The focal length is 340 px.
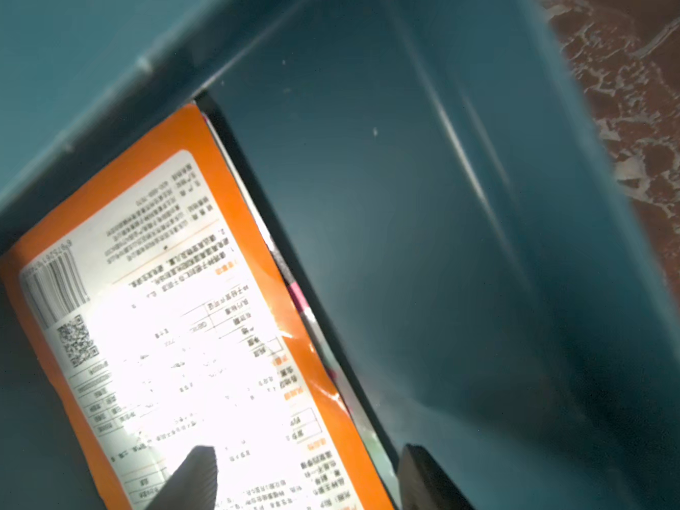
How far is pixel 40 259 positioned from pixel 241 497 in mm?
114

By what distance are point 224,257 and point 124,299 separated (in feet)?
0.14

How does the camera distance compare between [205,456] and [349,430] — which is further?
[349,430]

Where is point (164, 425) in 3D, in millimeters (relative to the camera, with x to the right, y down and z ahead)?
(-67, 61, 123)

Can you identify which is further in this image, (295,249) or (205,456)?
(295,249)

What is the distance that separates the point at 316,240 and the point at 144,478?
0.11 metres

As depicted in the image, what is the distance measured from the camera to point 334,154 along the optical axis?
11.8 centimetres

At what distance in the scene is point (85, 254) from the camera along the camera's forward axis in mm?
118

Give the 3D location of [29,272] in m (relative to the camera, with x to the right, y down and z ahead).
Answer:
(-0.121, 0.006, 0.122)

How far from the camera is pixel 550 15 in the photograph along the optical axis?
0.23 m

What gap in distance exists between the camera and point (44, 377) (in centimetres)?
12.6

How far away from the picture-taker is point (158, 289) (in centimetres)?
11.8

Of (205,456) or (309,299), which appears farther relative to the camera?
(309,299)

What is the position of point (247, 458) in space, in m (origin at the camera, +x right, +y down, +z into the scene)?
(-0.035, 0.071, 0.123)

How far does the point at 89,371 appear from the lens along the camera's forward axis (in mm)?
124

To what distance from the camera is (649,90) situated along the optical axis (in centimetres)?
22.3

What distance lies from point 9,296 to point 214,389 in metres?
0.09

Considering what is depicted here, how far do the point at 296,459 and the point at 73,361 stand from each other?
9.4 cm

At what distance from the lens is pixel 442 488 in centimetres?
7.6

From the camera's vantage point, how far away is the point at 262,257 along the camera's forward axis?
0.12m

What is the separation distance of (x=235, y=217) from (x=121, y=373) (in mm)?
73
